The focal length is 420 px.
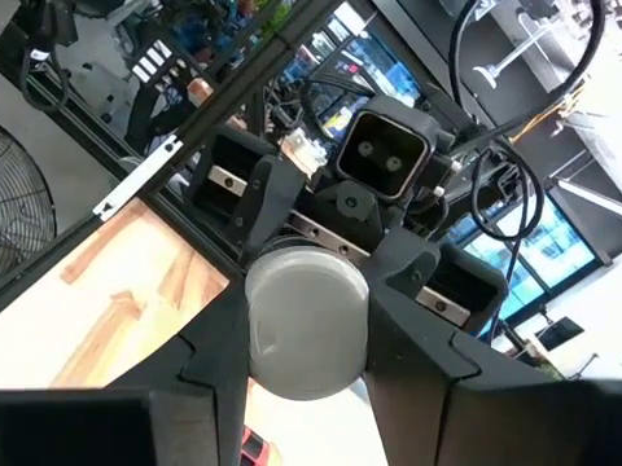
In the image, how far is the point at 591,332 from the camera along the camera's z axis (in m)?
4.355

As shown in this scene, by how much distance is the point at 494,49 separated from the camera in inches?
168.04

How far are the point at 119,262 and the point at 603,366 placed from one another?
4920 mm

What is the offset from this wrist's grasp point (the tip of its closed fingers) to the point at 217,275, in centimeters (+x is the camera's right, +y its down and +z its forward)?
(-14.2, 4.5, 51.5)

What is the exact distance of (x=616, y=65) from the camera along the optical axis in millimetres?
3714

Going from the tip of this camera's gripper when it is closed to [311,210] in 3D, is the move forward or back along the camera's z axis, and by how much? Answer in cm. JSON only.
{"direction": "forward", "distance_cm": 13.9}

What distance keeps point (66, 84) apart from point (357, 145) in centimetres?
53.2

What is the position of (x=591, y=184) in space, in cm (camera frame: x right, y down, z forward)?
(282.2, -49.3, 451.1)

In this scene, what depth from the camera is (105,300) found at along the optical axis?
0.404 meters

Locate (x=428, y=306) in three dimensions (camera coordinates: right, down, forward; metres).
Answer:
(0.064, 0.040, 0.239)

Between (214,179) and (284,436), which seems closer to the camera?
(214,179)

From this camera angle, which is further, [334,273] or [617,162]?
[617,162]

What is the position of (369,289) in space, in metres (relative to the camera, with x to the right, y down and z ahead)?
(0.014, 0.014, 0.104)

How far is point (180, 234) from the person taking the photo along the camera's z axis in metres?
0.617

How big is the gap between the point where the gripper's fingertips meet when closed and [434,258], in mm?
126

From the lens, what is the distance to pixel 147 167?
0.532 meters

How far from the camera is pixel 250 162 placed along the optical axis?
0.823 ft

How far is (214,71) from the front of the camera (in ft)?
5.241

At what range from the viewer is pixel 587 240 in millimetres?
4641

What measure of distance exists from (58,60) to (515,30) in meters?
4.614

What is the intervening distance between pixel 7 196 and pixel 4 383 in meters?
0.809

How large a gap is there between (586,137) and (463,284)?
16.875 feet

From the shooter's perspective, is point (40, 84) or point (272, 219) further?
point (40, 84)

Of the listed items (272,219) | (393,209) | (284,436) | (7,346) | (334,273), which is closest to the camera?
(334,273)

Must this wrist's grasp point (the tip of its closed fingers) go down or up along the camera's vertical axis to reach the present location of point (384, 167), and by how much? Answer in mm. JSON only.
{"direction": "up", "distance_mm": 56}

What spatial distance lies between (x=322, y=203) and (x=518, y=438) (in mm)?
201

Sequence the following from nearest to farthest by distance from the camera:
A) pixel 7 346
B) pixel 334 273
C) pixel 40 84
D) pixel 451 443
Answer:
1. pixel 451 443
2. pixel 334 273
3. pixel 7 346
4. pixel 40 84
